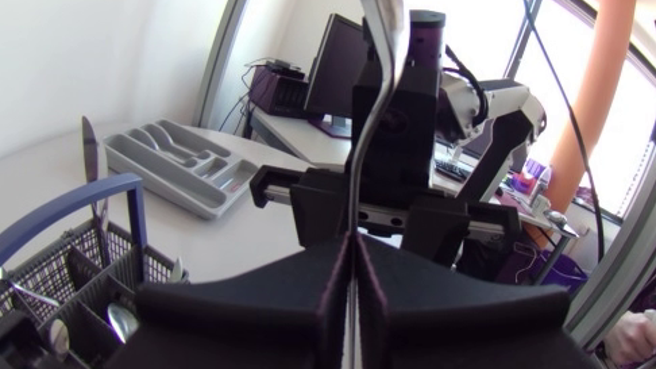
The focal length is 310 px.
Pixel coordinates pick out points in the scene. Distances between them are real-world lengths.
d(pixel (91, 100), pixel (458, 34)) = 2.4 m
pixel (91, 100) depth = 0.7 m
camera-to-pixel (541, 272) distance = 1.5 m
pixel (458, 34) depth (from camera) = 2.1 m
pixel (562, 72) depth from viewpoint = 1.9 m
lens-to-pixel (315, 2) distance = 2.0 m
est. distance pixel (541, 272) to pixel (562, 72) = 1.7 m
